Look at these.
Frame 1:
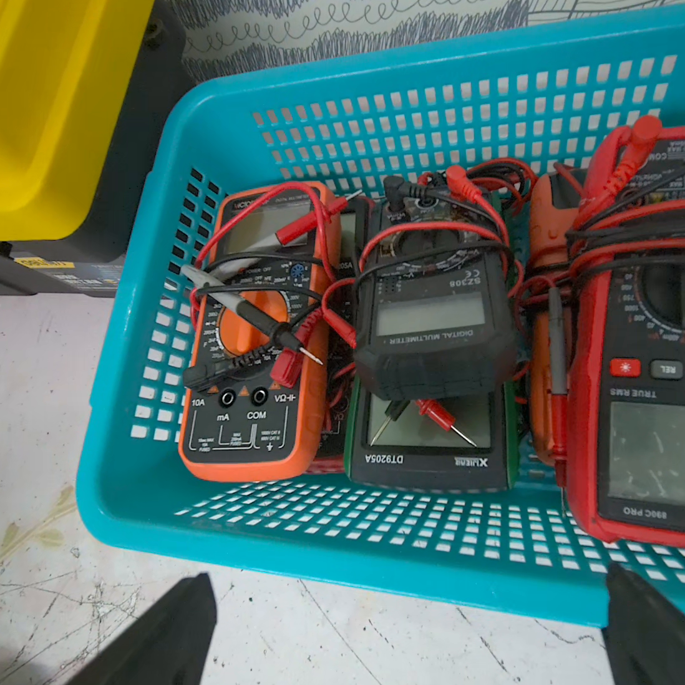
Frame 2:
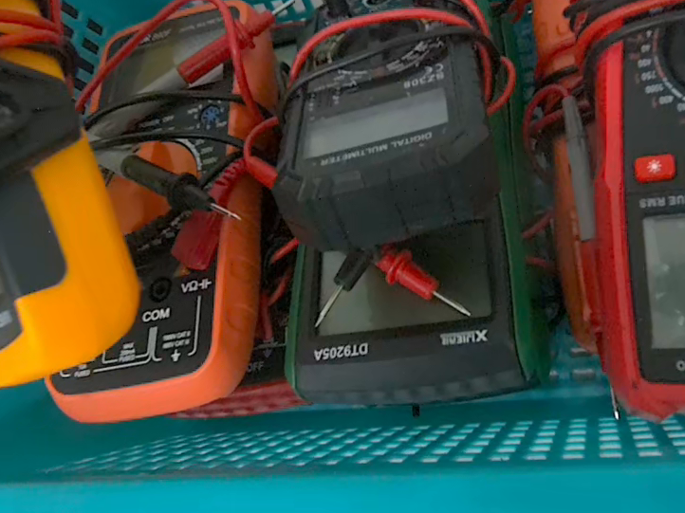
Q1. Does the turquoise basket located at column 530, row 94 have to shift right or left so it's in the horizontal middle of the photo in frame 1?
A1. left

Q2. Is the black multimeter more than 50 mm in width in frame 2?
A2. yes

